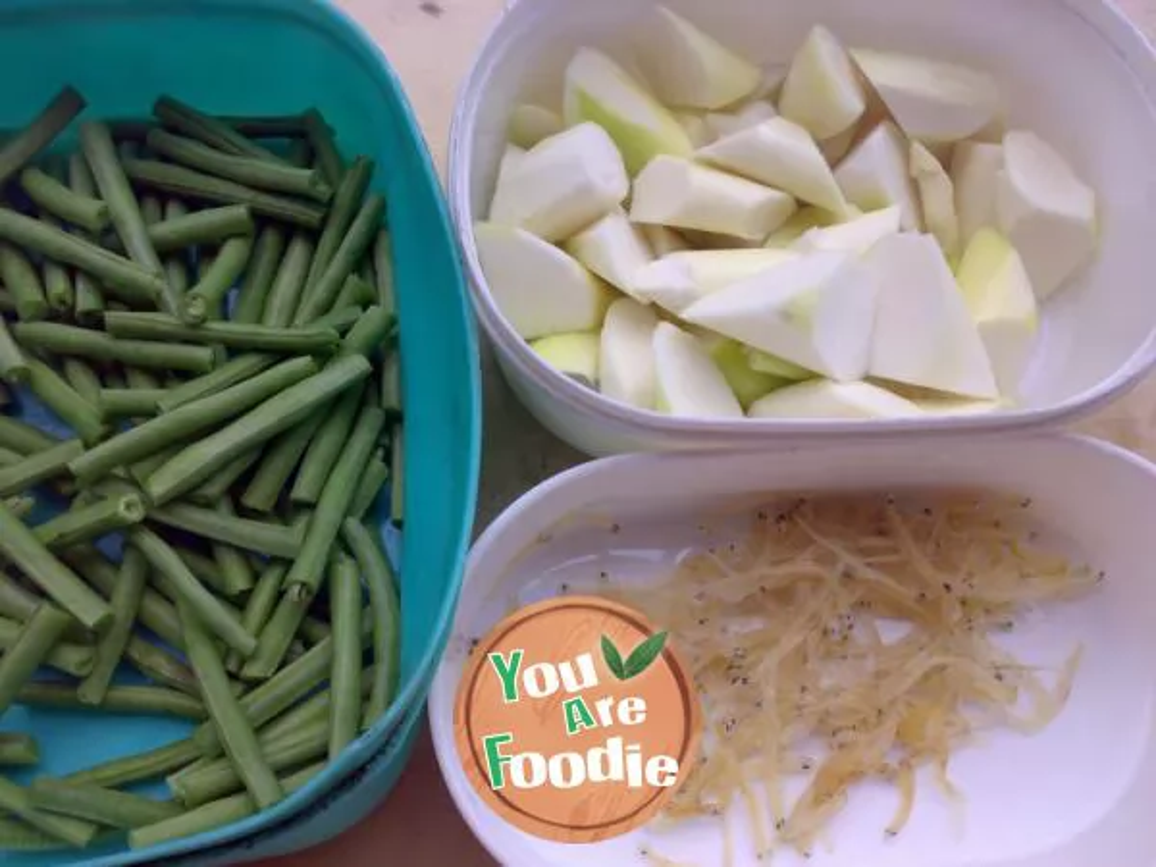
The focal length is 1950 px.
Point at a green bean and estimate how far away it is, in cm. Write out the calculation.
Position in the image: (189, 420)
Edge pixels: (72, 472), (315, 363)
Apparent size = sqrt((315 - 72)^2 + (472 - 363)^2) = 266 px
Real size: about 5.8 cm
Distance from the camera = focal length * real size / apparent size = 1950 * 5.8 / 266 = 42.5 cm
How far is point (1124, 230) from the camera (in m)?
0.469
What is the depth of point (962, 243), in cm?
47.6
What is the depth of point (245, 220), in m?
0.450
